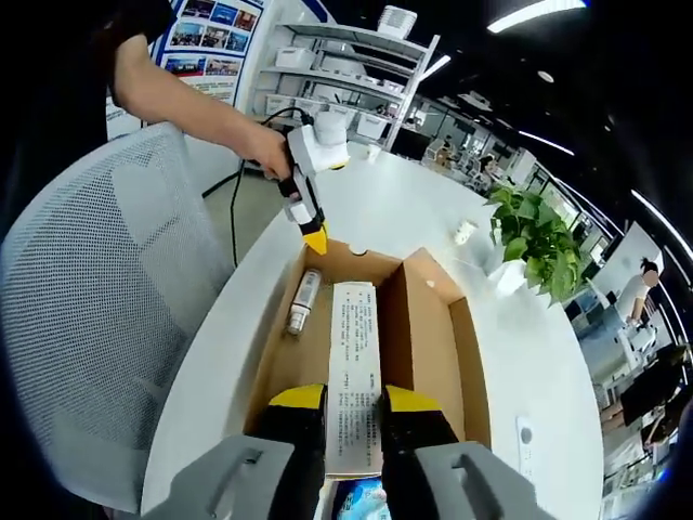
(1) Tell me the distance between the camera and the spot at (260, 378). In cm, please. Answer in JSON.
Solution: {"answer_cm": 18.9}
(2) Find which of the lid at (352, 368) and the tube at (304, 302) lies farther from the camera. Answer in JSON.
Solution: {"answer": "tube"}
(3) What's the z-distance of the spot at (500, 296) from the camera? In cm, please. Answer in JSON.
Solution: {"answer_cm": 57.5}
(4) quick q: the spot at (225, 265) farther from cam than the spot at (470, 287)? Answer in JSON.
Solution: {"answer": false}
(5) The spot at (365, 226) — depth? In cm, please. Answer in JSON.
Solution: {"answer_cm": 57.8}
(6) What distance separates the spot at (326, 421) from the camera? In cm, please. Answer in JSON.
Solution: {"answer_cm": 9.3}
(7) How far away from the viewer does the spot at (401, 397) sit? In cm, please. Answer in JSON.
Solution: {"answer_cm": 9.5}
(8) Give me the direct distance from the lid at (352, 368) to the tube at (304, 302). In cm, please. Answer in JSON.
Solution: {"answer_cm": 22.0}
